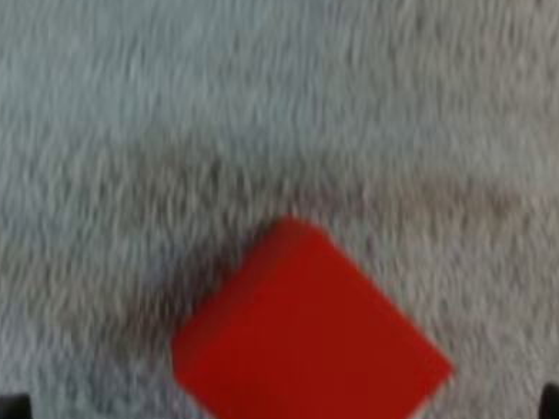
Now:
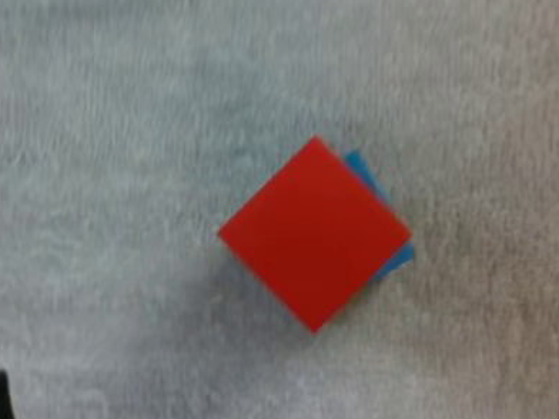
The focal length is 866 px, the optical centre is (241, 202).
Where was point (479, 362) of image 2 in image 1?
out of view
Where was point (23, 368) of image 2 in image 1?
out of view
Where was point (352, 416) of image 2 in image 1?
out of view
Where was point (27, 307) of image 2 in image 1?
out of view
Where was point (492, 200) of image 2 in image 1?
out of view
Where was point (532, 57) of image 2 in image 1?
out of view
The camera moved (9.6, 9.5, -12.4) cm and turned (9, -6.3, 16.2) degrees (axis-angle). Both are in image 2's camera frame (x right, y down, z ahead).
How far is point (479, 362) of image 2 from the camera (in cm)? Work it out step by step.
Same point in image 1: out of view, so can't triangulate
Estimated depth ≈ 30.8 cm
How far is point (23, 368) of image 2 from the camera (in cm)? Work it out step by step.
Same point in image 1: out of view, so can't triangulate
Estimated depth ≈ 30.6 cm
